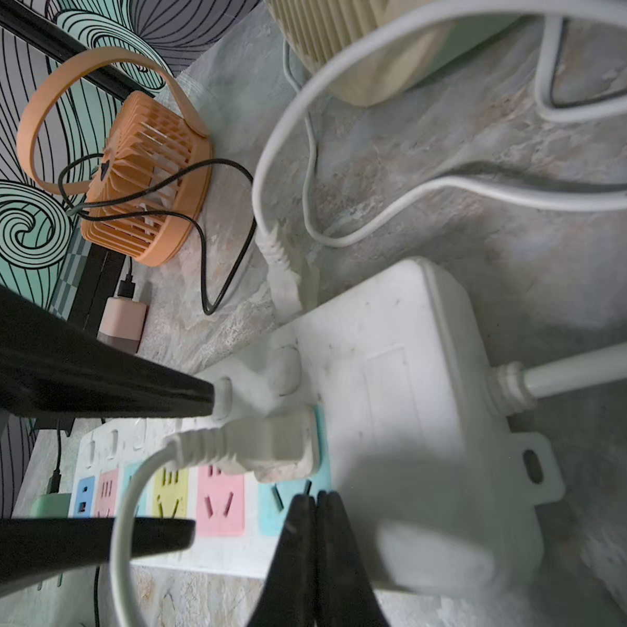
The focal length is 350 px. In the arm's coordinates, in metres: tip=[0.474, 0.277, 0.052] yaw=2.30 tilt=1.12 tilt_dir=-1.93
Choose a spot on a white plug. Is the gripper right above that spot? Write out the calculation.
White plug: at (270, 445)
Going straight down, the gripper lands at: (395, 507)
Error right in the picture ≈ -0.009 m
Error up in the picture ≈ 0.015 m
Picture right, in the arm's axes = (cos(yaw), sin(yaw)) = (cos(2.30), sin(2.30)) = (-0.666, 0.746)
Picture up, in the arm's axes = (-sin(yaw), cos(yaw)) = (-0.746, -0.666)
Move = error right · picture right + error up · picture up = -0.009 · (-0.666, 0.746) + 0.015 · (-0.746, -0.666) = (-0.005, -0.017) m
Target = tip + move = (0.474, 0.277) + (-0.005, -0.017) = (0.469, 0.260) m
Length of the move = √((-0.005)² + (-0.017)²) = 0.018 m
Lined up (within 0.02 m)? 0.018 < 0.02, so yes
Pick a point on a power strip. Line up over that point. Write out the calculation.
Power strip: at (423, 464)
Going straight down, the gripper lands at: (395, 507)
Error right in the picture ≈ 0.031 m
Error up in the picture ≈ 0.010 m
Picture right, in the arm's axes = (cos(yaw), sin(yaw)) = (cos(2.30), sin(2.30)) = (-0.666, 0.746)
Picture up, in the arm's axes = (-sin(yaw), cos(yaw)) = (-0.746, -0.666)
Move = error right · picture right + error up · picture up = 0.031 · (-0.666, 0.746) + 0.010 · (-0.746, -0.666) = (-0.028, 0.016) m
Target = tip + move = (0.474, 0.277) + (-0.028, 0.016) = (0.446, 0.293) m
Length of the move = √((-0.028)² + 0.016²) = 0.032 m
Lined up already (within 0.02 m)? 0.032 ≥ 0.02, so no
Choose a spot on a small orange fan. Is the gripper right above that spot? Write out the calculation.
Small orange fan: at (159, 142)
Going straight down, the gripper lands at: (395, 507)
Error right in the picture ≈ -0.152 m
Error up in the picture ≈ 0.239 m
Picture right, in the arm's axes = (cos(yaw), sin(yaw)) = (cos(2.30), sin(2.30)) = (-0.666, 0.746)
Picture up, in the arm's axes = (-sin(yaw), cos(yaw)) = (-0.746, -0.666)
Move = error right · picture right + error up · picture up = -0.152 · (-0.666, 0.746) + 0.239 · (-0.746, -0.666) = (-0.077, -0.273) m
Target = tip + move = (0.474, 0.277) + (-0.077, -0.273) = (0.397, 0.004) m
Length of the move = √((-0.077)² + (-0.273)²) = 0.284 m
Lined up (within 0.02 m)? 0.284 ≥ 0.02, so no
